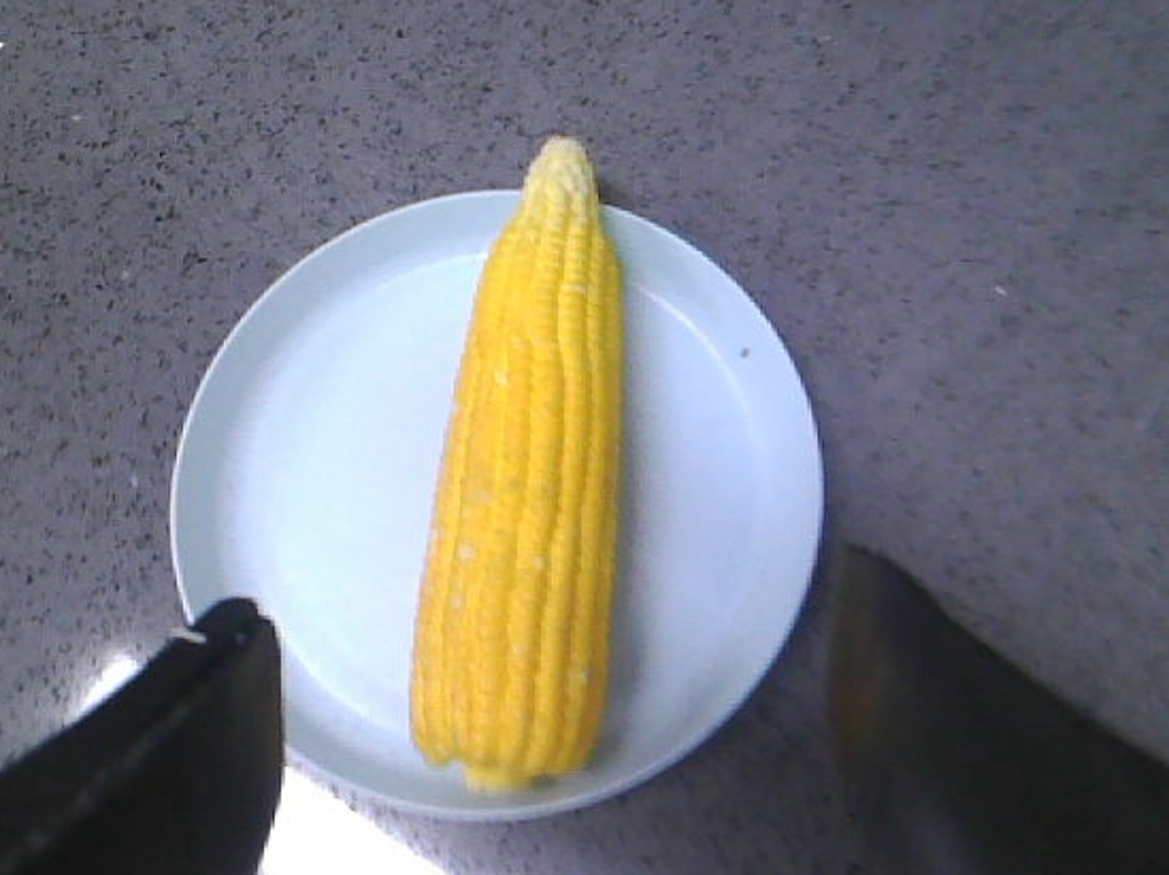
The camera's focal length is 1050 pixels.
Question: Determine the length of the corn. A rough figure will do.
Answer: 0.18 m

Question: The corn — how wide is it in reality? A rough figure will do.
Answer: 0.05 m

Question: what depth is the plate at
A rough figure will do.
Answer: 0.32 m

